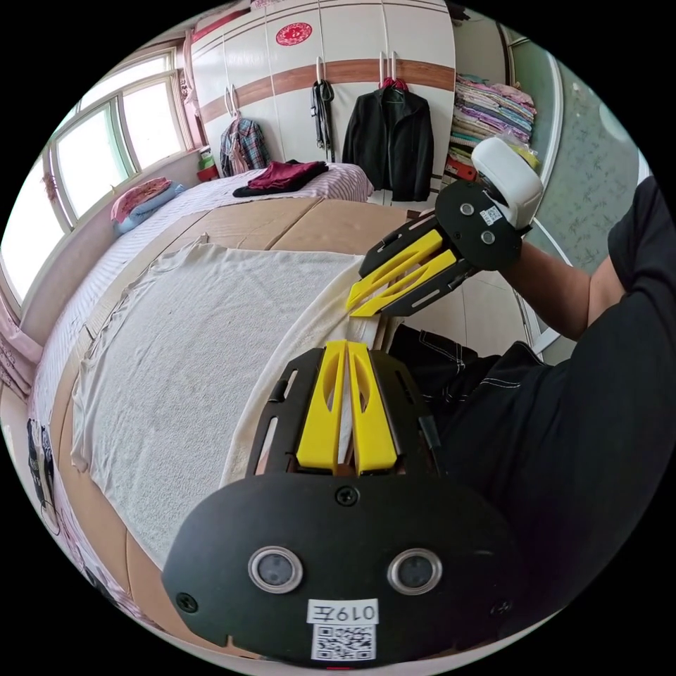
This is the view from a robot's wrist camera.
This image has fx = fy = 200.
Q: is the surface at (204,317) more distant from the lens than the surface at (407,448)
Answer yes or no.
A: Yes.
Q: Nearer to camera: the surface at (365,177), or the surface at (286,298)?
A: The surface at (286,298).
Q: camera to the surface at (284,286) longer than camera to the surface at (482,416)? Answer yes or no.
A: Yes.
